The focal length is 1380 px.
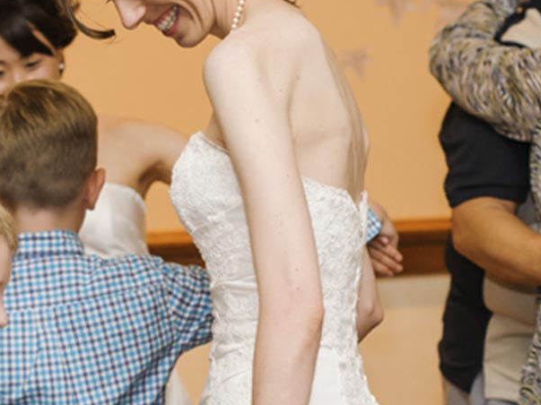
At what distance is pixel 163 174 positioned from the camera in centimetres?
287

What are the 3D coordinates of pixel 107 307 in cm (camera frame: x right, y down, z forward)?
(-26, 17, 218)

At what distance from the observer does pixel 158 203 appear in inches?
157

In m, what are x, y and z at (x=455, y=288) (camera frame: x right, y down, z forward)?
(0.40, 0.19, 2.98)

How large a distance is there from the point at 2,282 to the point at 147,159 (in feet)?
4.01

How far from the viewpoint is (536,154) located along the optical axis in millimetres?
2464

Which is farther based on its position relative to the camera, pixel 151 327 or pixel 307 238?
pixel 151 327

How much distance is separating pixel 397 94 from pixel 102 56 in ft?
2.90

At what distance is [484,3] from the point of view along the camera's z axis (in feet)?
9.40

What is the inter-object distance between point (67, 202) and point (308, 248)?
713mm

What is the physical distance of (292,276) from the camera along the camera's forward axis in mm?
1620

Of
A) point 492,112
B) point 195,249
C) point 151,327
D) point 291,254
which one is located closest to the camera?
point 291,254

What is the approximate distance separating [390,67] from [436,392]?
986mm

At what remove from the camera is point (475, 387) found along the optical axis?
2.92m

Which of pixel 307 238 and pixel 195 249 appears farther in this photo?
pixel 195 249

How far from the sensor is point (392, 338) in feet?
13.4

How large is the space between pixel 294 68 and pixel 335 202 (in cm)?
18

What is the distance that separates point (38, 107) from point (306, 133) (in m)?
0.64

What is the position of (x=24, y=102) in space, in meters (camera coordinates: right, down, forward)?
(-0.40, -0.16, 2.28)

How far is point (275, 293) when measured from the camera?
5.31ft

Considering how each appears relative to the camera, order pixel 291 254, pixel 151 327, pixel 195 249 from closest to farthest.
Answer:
pixel 291 254, pixel 151 327, pixel 195 249

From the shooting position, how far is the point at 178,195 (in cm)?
187

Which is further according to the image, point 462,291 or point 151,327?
point 462,291
